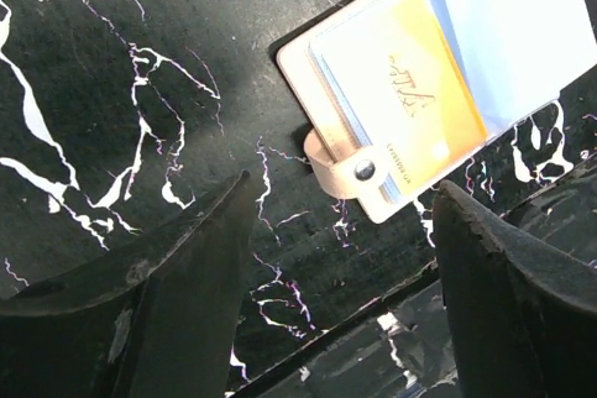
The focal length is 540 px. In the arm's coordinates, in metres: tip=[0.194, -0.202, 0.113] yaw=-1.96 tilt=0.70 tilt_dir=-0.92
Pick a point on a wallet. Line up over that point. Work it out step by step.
Wallet: at (460, 45)
Going straight down, the gripper lands at: (255, 102)
Error right in the image ≈ 0.095 m
Error up in the image ≈ 0.022 m
Image right, in the arm's axes = (cos(yaw), sin(yaw)) = (cos(-1.96), sin(-1.96)) = (-0.379, -0.925)
Image up, in the arm's axes = (-sin(yaw), cos(yaw)) = (0.925, -0.379)
Move = error right × image right + error up × image up = 0.095 × (-0.379, -0.925) + 0.022 × (0.925, -0.379) = (-0.016, -0.096) m
Target = tip + move = (0.194, -0.202) + (-0.016, -0.096) = (0.178, -0.298) m
Distance to move = √((-0.016)² + (-0.096)²) = 0.097 m
Lined up before the move (within 0.02 m)? 0.097 ≥ 0.02, so no
